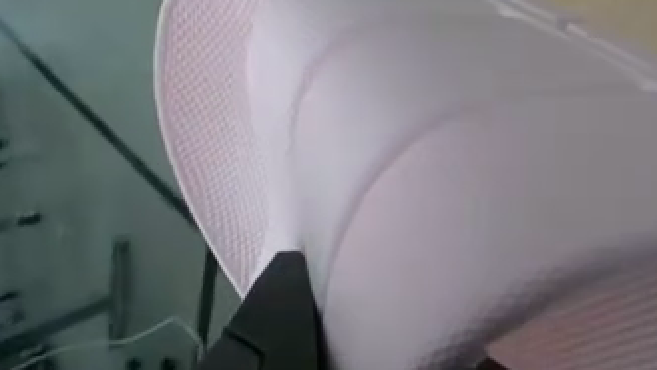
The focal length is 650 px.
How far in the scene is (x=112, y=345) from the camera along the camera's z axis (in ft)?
9.99

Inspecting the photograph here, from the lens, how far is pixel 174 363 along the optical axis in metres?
2.68

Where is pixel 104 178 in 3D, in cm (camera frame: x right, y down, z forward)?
(-95.8, -3.0, 267.5)

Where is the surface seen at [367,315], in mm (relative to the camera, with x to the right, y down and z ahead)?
(5, 16, 81)

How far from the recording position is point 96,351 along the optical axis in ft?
10.16

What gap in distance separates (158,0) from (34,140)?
149.2 cm

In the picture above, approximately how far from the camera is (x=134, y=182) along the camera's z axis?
248.9cm

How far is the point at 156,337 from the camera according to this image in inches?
107.43

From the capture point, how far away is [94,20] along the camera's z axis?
7.821 ft

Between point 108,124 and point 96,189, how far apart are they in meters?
0.37

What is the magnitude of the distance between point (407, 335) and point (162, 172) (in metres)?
2.33

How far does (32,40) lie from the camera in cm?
286.1

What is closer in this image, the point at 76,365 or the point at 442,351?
the point at 442,351

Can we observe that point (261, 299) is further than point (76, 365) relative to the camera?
No

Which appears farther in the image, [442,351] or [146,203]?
[146,203]

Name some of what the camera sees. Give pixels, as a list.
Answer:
- held slide (530, 193)

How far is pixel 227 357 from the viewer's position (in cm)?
6.9

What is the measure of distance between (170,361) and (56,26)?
4.939ft
